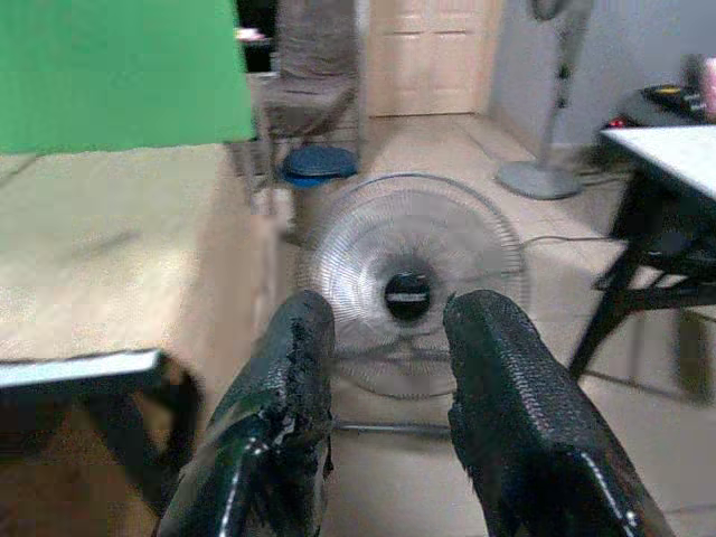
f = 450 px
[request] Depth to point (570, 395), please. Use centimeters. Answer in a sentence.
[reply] The distance from the camera to point (570, 395) is 6.3 centimeters.
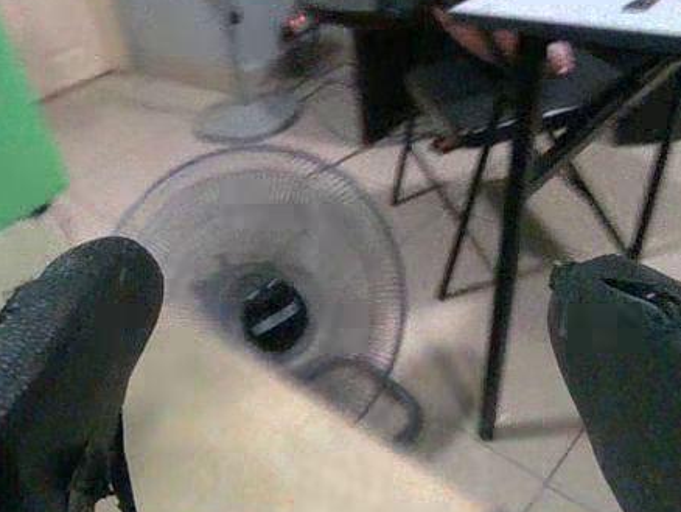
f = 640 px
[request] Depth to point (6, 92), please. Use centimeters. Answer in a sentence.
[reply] The distance from the camera to point (6, 92) is 38.8 centimeters.
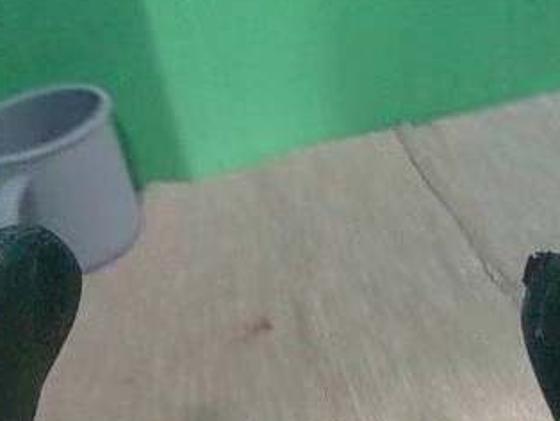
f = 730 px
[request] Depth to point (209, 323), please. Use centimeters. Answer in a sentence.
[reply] The distance from the camera to point (209, 323) is 36.1 centimeters.
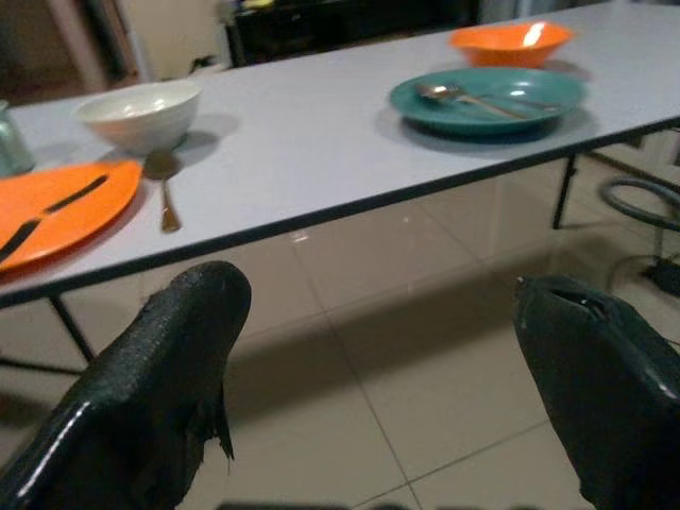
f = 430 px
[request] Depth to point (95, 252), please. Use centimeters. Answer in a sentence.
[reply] The distance from the camera to point (95, 252) is 38.2 centimeters.
